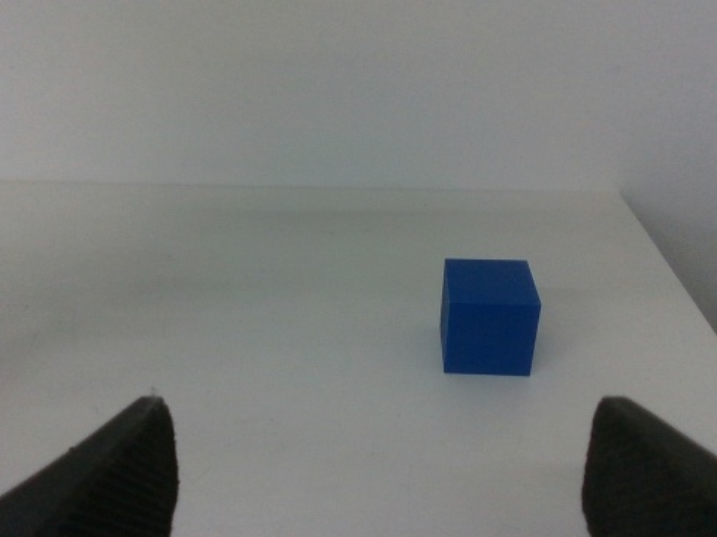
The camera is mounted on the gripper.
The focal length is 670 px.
Operator: Estimate depth: the surface at (265, 63).
[A] 46 inches
[B] 23 inches
[C] 92 inches
[D] 12 inches
Robot: B
Operator: What distance is the surface at (148, 175) from the camera at?
[A] 26 inches
[B] 55 inches
Robot: A
Operator: how far apart the surface at (265, 63) and the surface at (299, 103)
[A] 8 inches
[B] 4 inches
[C] 2 inches
Robot: C
Operator: Would you say the surface at (296, 169) sits under 10 inches away from the camera?
[A] No
[B] Yes
Robot: A
Operator: What distance separates the surface at (199, 158) from the surface at (551, 87)?
[A] 13 inches
[B] 6 inches
[C] 3 inches
Robot: A
Operator: What's the camera depth reading for the surface at (605, 75)?
[A] 43 inches
[B] 80 inches
[C] 23 inches
Robot: C
Operator: What is the depth value of the surface at (551, 87)?
[A] 23 inches
[B] 43 inches
Robot: A
